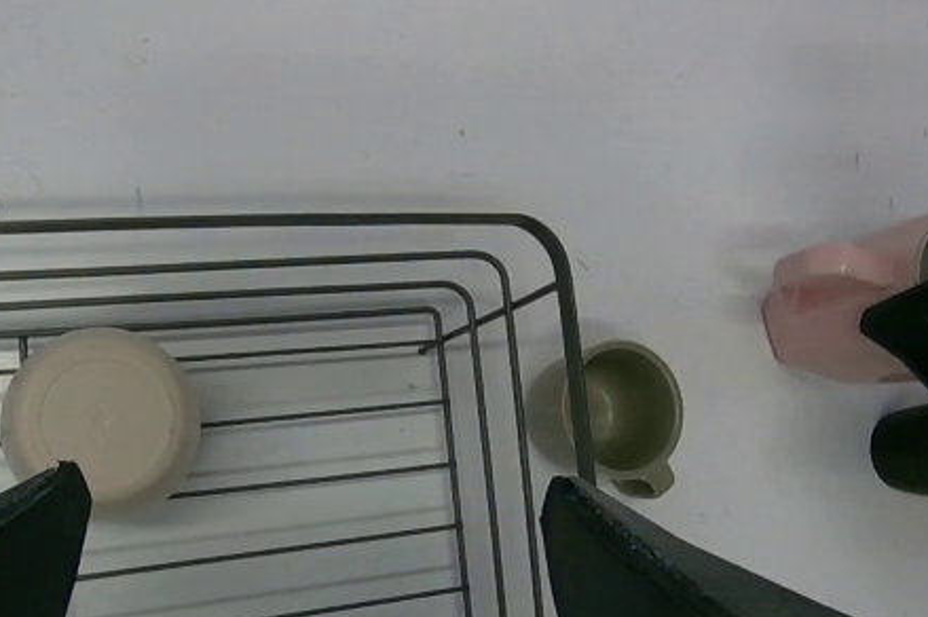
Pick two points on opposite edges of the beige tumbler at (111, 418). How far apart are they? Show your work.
Real size ~ 6.2 cm
Opposite edges: (11, 383), (198, 450)
Size in the image = sqrt((198 - 11)**2 + (450 - 383)**2) = 199 px
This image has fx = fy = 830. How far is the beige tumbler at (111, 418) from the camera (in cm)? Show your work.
Depth = focal length * real size / size in the image = 830 * 6.2 / 199 = 25.9 cm
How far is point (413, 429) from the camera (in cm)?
42.1
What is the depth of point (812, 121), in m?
0.506
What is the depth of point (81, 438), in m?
0.254
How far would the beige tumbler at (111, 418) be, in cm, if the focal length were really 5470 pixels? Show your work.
Depth = focal length * real size / size in the image = 5470 * 6.2 / 199 = 170.4 cm
